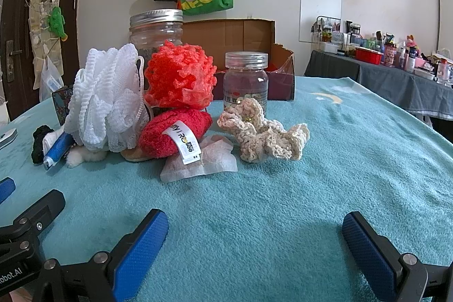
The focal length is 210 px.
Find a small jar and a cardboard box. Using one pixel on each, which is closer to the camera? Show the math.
Small jar: at (245, 78), depth ~ 18.3 cm
Cardboard box: at (220, 36), depth ~ 47.4 cm
Compare the depths: 18.3 < 47.4
Closer to the camera: small jar
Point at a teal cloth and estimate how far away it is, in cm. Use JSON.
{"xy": [255, 281], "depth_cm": 8.0}
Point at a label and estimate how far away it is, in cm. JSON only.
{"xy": [182, 136], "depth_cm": 11.8}
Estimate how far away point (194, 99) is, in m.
0.137
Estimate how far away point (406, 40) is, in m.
1.167
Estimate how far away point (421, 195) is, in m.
0.124
